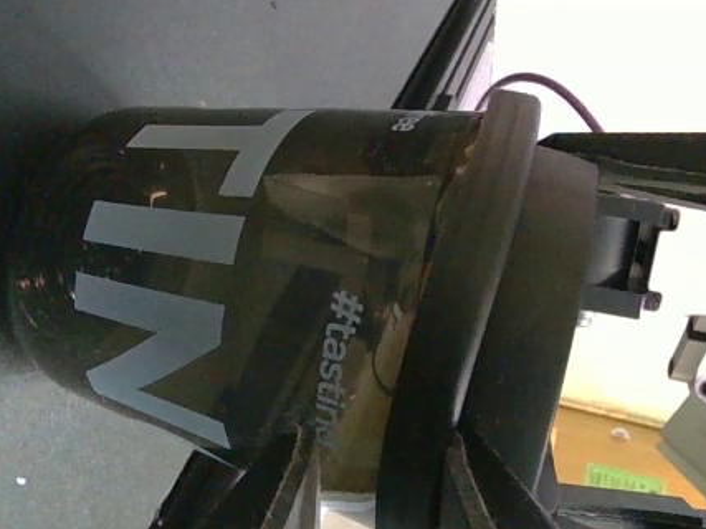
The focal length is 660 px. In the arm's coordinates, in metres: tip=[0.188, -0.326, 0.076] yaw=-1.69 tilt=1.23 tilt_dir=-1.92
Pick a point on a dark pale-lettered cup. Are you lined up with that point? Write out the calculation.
Dark pale-lettered cup: pixel (204, 288)
Where the gripper would land if it went straight down: (337, 455)
Gap right in the image ≈ 0.012 m, after correcting for the viewing angle (in raw pixels, the point is left of the landing spot)
Gap up in the image ≈ 0.016 m
Image right, in the arm's axes = (cos(yaw), sin(yaw)) = (cos(-1.69), sin(-1.69)) = (-0.119, -0.993)
Image up, in the arm's axes = (-sin(yaw), cos(yaw)) = (0.993, -0.119)
Move = gap right × image right + gap up × image up = 0.012 × (-0.119, -0.993) + 0.016 × (0.993, -0.119) = (0.014, -0.014) m
Target = tip + move = (0.188, -0.326) + (0.014, -0.014) = (0.202, -0.340) m
Length of the move = √(0.014² + (-0.014)²) = 0.01980 m
Lined up (within 0.02 m)? 0.01980 < 0.02, so yes
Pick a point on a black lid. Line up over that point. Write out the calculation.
Black lid: pixel (477, 271)
Where the gripper would land if it went straight down: (337, 455)
Gap right in the image ≈ 0.016 m
Gap up in the image ≈ 0.027 m
Image right, in the arm's axes = (cos(yaw), sin(yaw)) = (cos(-1.69), sin(-1.69)) = (-0.119, -0.993)
Image up, in the arm's axes = (-sin(yaw), cos(yaw)) = (0.993, -0.119)
Move = gap right × image right + gap up × image up = 0.016 × (-0.119, -0.993) + 0.027 × (0.993, -0.119) = (0.025, -0.019) m
Target = tip + move = (0.188, -0.326) + (0.025, -0.019) = (0.213, -0.345) m
Length of the move = √(0.025² + (-0.019)²) = 0.031 m
Lined up before the move (within 0.02 m)? 0.031 ≥ 0.02, so no
